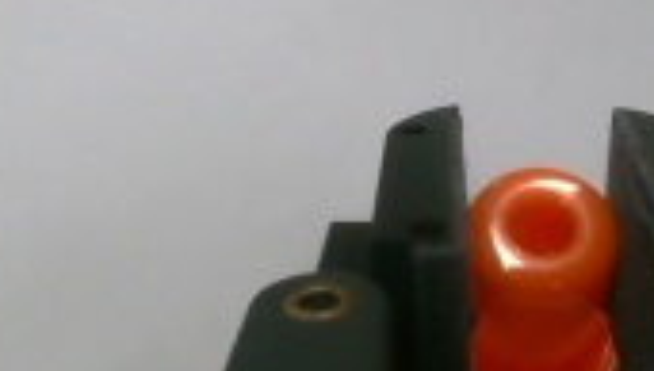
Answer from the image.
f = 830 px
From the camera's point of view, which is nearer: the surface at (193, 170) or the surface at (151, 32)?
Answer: The closer one is the surface at (193, 170).
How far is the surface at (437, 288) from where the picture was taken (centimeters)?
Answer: Looks like 7.6 cm.
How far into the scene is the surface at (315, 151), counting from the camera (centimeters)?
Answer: Depth: 18.5 cm.
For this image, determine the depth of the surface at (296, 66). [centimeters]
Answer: About 20.3 cm.
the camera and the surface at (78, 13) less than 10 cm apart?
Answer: no
